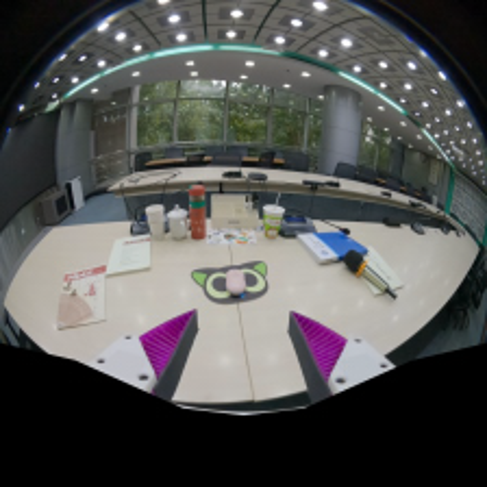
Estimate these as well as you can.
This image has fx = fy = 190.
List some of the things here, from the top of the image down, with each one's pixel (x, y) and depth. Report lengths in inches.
1. red thermos bottle: [196, 192], 27.2 in
2. beige box: [227, 211], 35.4 in
3. white lidded mug: [155, 214], 27.5 in
4. white paper cup: [272, 214], 29.6 in
5. white lidded mug: [177, 218], 28.3 in
6. sticker sheet: [231, 235], 32.6 in
7. blue folder: [338, 244], 30.1 in
8. white booklet: [129, 253], 25.5 in
9. white booklet: [372, 257], 28.1 in
10. black microphone: [355, 261], 24.1 in
11. cat face mouse pad: [209, 279], 22.9 in
12. pink computer mouse: [235, 281], 20.9 in

